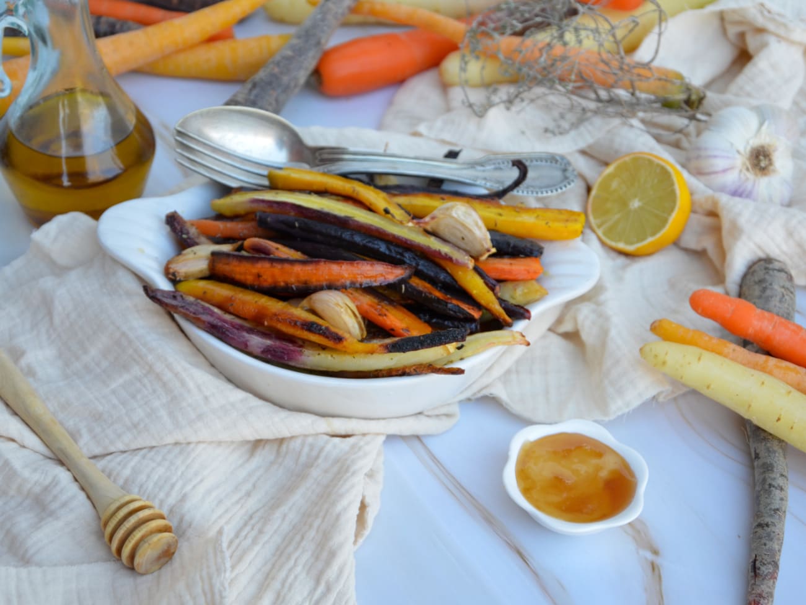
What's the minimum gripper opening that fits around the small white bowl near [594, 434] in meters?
0.065 metres
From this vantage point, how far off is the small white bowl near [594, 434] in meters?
0.578 metres
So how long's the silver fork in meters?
0.229 metres
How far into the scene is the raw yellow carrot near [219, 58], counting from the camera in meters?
0.853 metres
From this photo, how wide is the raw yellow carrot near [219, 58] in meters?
0.029 metres
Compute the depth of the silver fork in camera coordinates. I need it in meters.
0.701 metres
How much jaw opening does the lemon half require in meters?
0.058 metres
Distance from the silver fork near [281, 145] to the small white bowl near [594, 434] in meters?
0.256 metres
